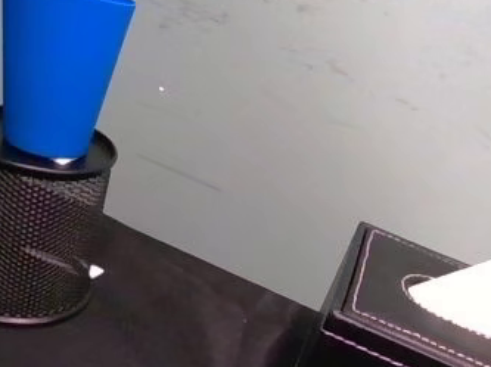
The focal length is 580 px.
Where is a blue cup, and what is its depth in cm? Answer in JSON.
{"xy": [64, 21], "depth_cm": 25.8}
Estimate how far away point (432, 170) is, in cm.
62.4
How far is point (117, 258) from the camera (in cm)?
41.8
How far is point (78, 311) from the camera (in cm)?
35.0
